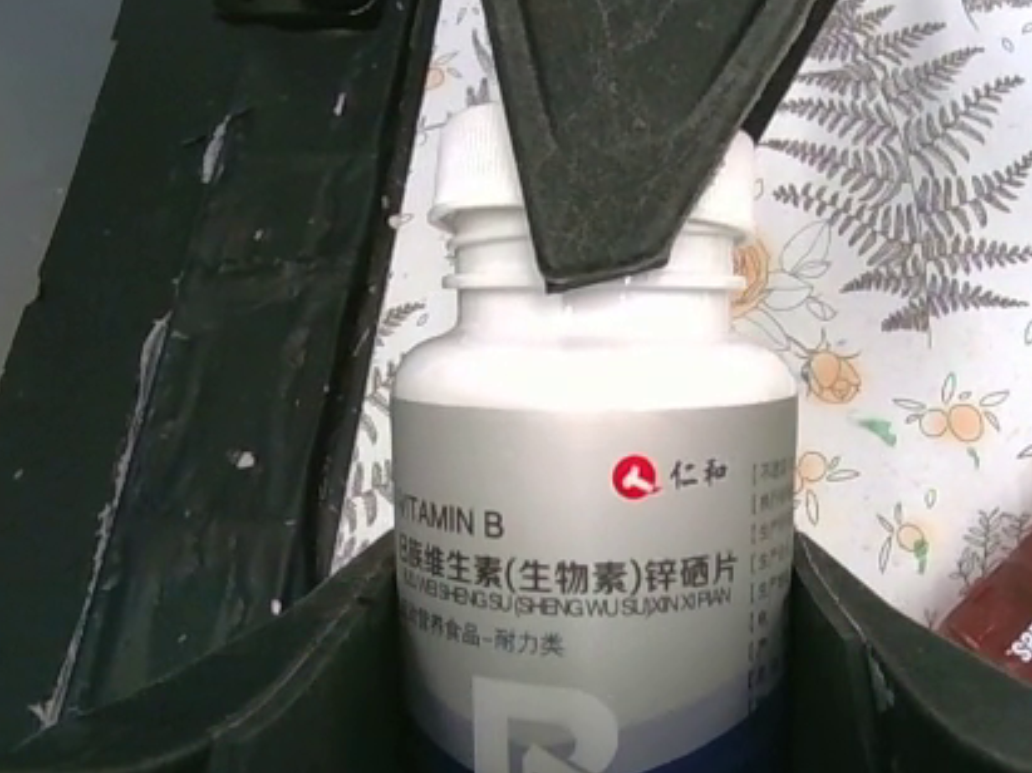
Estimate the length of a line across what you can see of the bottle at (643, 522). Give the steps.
Actual size ~ 4.6 cm
Endpoints: (397, 522), (792, 522)
Size in pixels = 792 - 397 = 395 px
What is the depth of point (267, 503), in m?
0.321
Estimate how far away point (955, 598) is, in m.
0.291
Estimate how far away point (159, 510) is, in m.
0.322
